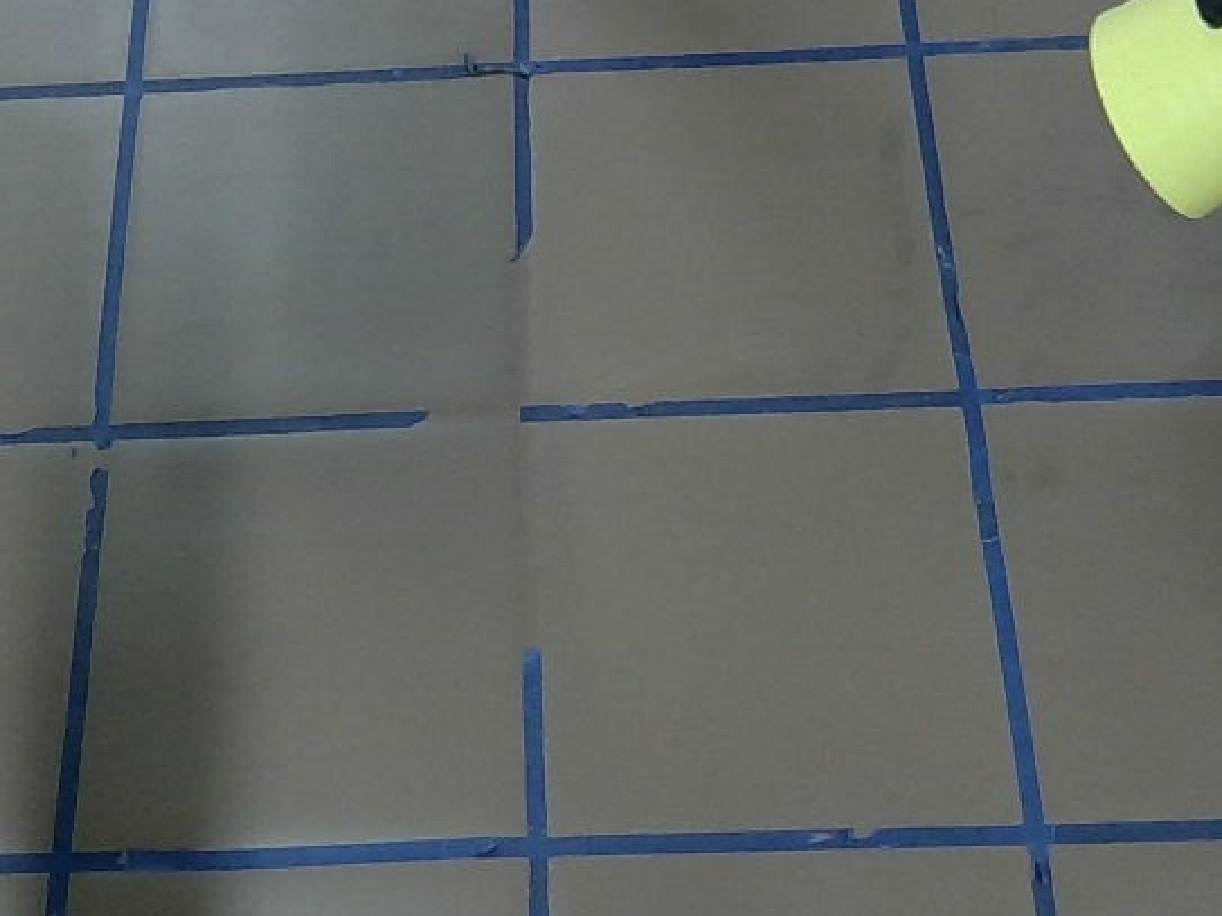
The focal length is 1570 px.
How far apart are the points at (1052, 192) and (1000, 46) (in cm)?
10.7
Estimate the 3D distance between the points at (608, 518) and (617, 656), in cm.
7.7
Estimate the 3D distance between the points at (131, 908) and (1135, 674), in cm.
52.2
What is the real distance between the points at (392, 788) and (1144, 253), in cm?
52.2
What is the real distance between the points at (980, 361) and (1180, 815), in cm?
26.1
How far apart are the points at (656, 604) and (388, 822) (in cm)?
17.9
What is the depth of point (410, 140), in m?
0.961
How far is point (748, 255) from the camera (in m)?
0.920
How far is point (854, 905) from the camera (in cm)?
76.7
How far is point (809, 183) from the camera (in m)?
0.939
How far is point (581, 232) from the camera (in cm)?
93.4
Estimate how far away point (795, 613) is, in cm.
82.9
